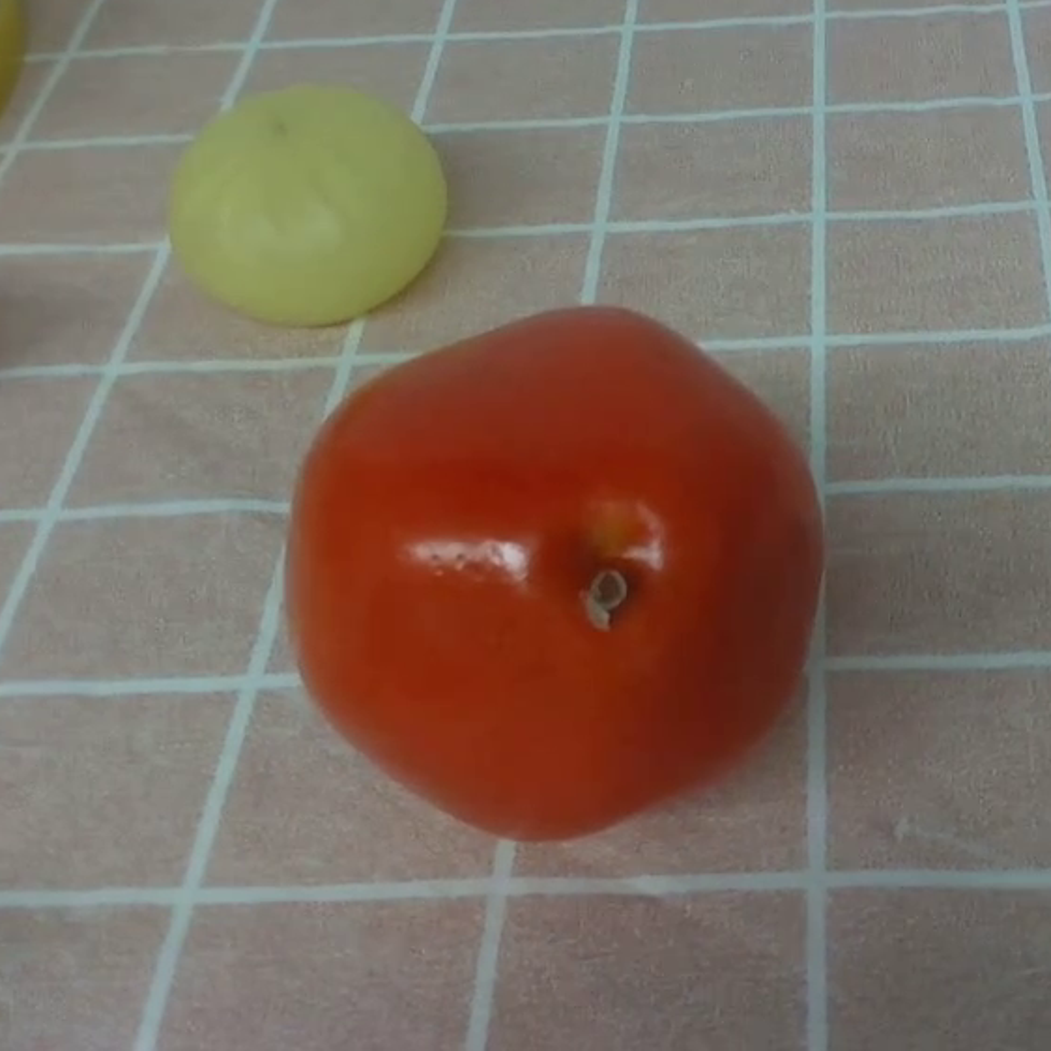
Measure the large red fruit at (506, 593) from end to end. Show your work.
Actual span: about 7.7 cm
Edges: (302, 669), (812, 481)
Span in the image = sqrt((812 - 302)^2 + (669 - 481)^2) = 544 px
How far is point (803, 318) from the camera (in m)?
0.349
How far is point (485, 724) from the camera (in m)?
0.226
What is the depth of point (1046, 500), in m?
0.310
